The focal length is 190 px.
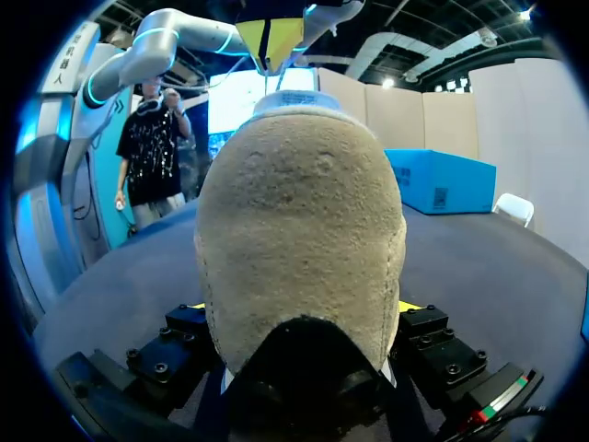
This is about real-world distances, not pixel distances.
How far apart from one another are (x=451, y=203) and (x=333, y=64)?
3.539 m

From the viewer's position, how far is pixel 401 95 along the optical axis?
6.140 feet

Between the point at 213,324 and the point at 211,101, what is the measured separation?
2081 mm

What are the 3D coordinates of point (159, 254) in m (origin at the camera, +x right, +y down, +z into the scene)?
(-0.219, 0.042, 0.224)

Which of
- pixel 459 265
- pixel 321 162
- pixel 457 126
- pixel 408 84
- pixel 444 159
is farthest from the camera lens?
pixel 408 84

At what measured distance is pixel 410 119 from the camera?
1993mm

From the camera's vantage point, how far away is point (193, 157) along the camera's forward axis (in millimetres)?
1950

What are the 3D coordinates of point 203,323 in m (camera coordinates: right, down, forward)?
(-0.044, 0.041, 0.066)

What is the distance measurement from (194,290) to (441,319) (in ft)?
0.643

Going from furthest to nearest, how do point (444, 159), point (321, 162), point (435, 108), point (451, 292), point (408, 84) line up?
point (408, 84) > point (435, 108) > point (444, 159) > point (451, 292) > point (321, 162)

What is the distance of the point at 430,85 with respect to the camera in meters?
2.524

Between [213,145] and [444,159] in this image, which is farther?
[213,145]

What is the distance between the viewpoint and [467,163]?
12.86 inches

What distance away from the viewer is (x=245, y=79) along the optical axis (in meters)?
1.398

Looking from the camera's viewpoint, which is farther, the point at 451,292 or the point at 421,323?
the point at 451,292

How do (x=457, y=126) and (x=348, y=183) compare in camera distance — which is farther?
(x=457, y=126)

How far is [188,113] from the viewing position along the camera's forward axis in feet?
5.857

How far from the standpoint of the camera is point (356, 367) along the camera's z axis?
0.045 m

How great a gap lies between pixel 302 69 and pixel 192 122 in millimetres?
1425

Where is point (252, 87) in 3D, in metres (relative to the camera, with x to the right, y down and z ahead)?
(-0.523, -1.326, 1.440)

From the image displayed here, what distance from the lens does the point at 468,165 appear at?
328 millimetres

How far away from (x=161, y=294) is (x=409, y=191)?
510mm

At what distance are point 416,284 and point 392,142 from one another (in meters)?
2.441
